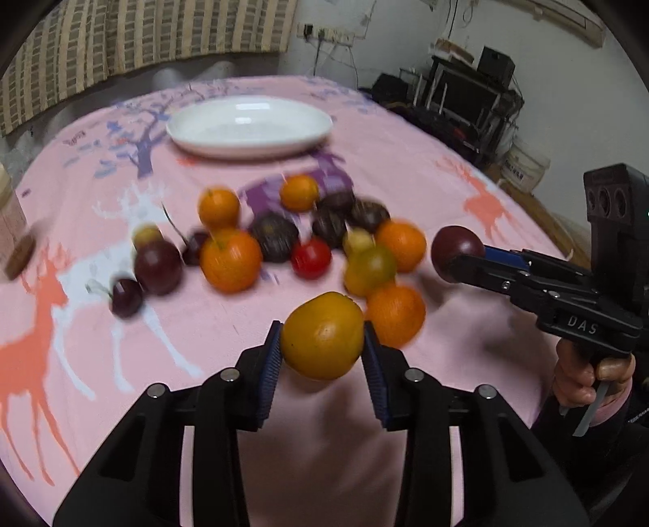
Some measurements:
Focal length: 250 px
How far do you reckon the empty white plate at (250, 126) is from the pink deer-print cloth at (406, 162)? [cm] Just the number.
26
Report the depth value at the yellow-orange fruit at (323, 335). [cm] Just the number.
10
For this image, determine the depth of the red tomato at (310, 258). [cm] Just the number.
17
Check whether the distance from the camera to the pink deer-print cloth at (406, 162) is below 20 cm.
Nope
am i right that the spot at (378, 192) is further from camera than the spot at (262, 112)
Nope
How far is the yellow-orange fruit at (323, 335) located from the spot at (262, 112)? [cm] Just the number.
44
